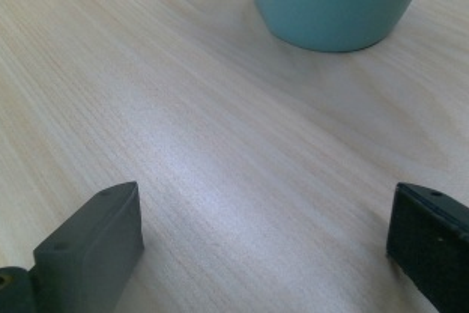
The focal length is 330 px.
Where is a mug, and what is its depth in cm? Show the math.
Location: (323, 26)
Edges: (266, 25), (394, 25)
Apparent size = 394 - 266 = 128 px
True size ≈ 5.6 cm
Depth = focal length · true size / apparent size = 330 · 5.6 / 128 = 14.4 cm
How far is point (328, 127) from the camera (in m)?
0.13
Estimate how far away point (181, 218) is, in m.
0.11
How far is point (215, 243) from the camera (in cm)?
10.4
